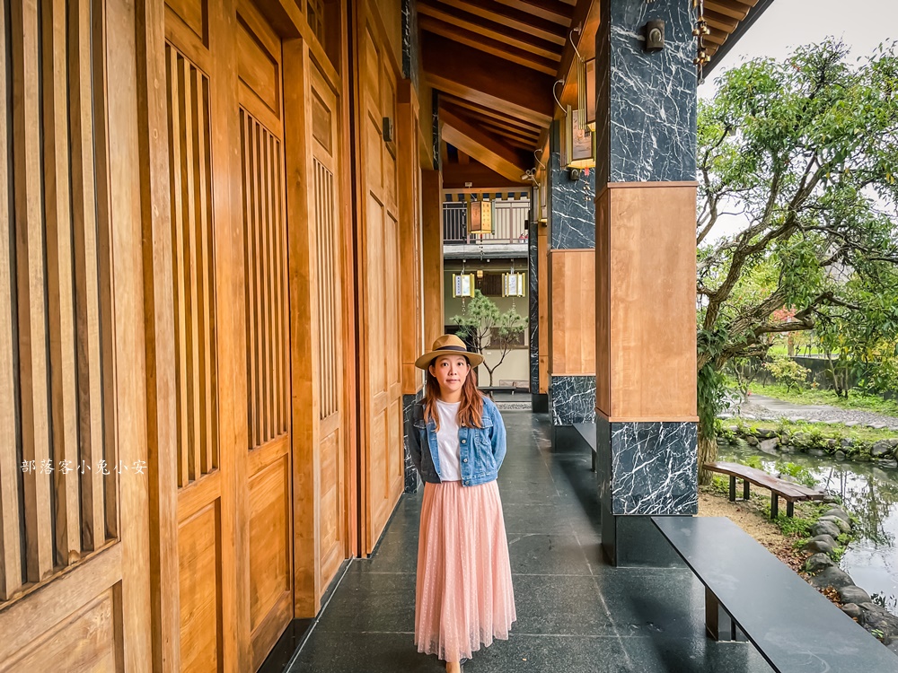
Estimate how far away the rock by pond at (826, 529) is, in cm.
530.1
